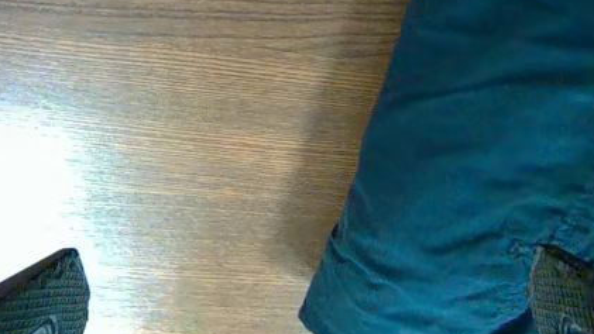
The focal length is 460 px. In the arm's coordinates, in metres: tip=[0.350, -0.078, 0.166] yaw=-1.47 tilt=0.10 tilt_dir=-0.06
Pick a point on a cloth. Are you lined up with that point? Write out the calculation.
Cloth: pixel (566, 121)
Where the gripper would land: (304, 61)
Offset right in the image: about 0.136 m
Offset up in the image: about -0.021 m
Image right, in the arm's axes = (cos(yaw), sin(yaw)) = (cos(-1.47), sin(-1.47)) = (0.101, -0.995)
Image up, in the arm's axes = (-sin(yaw), cos(yaw)) = (0.995, 0.101)
Move = offset right * image right + offset up * image up = 0.136 * (0.101, -0.995) + (-0.021) * (0.995, 0.101) = (-0.007, -0.137) m
New position = tip + move = (0.350, -0.078) + (-0.007, -0.137) = (0.343, -0.215) m
Length of the move = sqrt((-0.007)^2 + (-0.137)^2) = 0.137 m
Lined up (within 0.02 m)? 0.137 >= 0.02, so no
